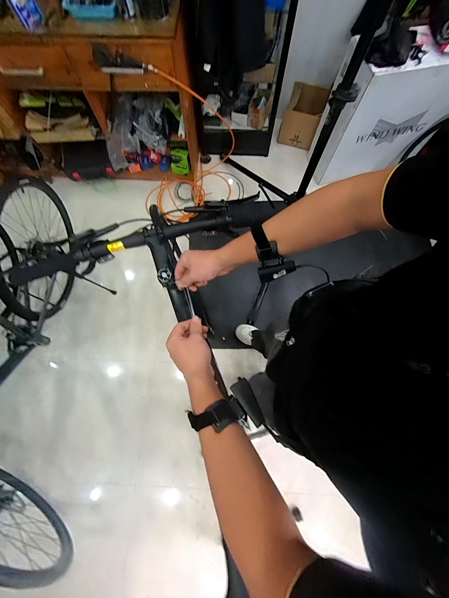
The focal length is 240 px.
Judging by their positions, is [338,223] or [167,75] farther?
[167,75]

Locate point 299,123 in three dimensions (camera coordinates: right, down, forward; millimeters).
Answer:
(525, -1230, 1691)

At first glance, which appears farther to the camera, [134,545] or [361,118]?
[361,118]

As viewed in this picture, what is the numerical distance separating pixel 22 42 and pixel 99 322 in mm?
1341

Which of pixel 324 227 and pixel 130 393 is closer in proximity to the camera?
pixel 324 227

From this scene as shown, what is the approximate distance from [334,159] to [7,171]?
7.666 ft

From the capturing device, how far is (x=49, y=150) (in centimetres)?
164.5

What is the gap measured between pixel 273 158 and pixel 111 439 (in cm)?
215.3

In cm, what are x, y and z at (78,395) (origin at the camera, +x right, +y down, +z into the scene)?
(-82.3, 54.3, 136.2)

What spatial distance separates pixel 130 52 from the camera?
1.04 meters

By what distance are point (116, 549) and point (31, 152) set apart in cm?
227.2

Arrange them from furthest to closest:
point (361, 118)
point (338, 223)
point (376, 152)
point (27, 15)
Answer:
point (376, 152), point (361, 118), point (27, 15), point (338, 223)

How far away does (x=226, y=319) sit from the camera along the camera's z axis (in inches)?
57.53

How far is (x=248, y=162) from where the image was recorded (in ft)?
5.78

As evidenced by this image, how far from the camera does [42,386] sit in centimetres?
138.3

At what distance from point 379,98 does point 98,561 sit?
8.593ft

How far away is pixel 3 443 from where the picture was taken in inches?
50.45

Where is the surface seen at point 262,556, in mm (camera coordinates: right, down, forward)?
(40, 267, 250)

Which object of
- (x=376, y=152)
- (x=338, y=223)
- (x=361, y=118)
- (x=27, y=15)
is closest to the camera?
(x=338, y=223)

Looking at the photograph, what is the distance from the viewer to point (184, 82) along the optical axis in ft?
3.96

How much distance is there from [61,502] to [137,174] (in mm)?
1992

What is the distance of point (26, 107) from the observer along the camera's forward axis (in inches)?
53.23

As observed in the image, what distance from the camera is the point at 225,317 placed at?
145.4 centimetres
